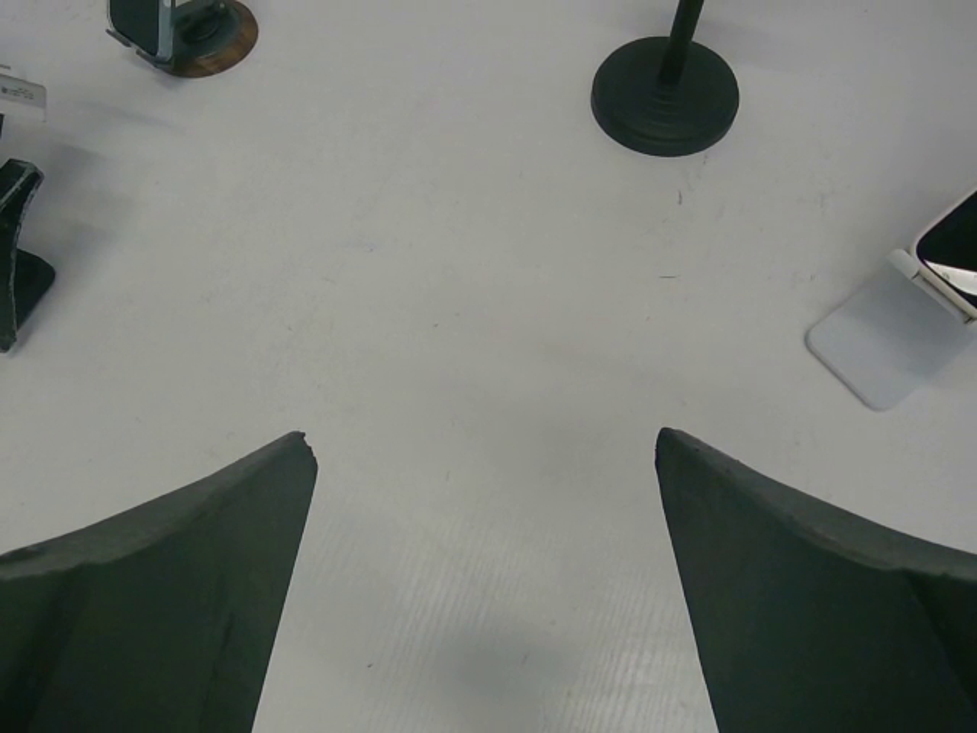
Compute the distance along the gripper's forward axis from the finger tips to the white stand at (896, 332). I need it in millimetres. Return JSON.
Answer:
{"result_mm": 177}
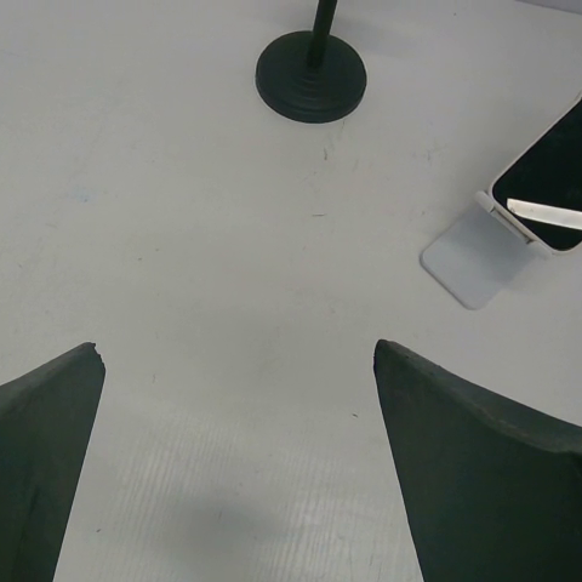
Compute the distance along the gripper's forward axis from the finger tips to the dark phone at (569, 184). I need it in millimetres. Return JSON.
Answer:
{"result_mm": 182}
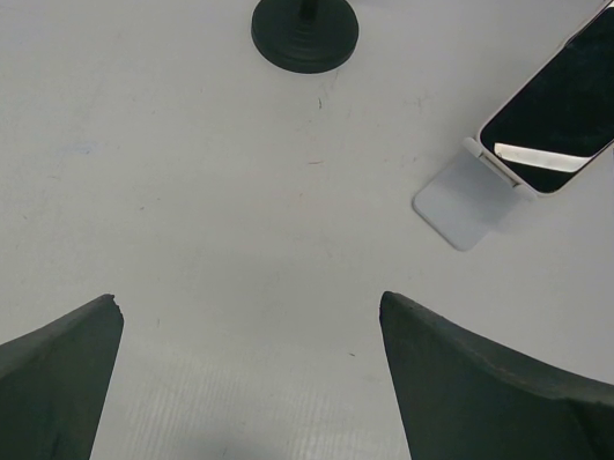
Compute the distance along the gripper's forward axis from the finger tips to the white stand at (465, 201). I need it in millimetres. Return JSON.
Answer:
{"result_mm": 209}
